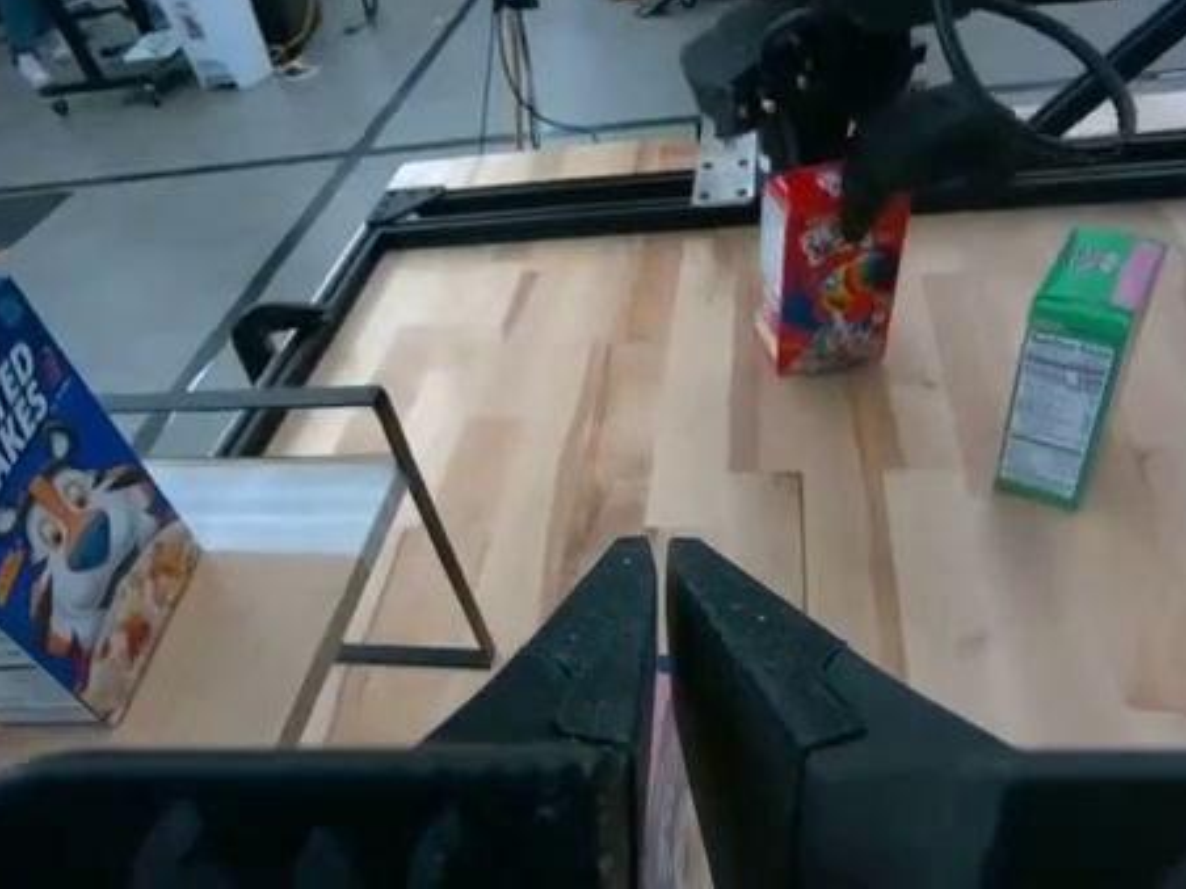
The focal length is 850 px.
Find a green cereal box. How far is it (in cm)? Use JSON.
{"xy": [1090, 300], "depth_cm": 37.1}
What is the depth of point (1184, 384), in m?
0.489
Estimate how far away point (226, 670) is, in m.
0.270
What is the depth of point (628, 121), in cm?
293.9
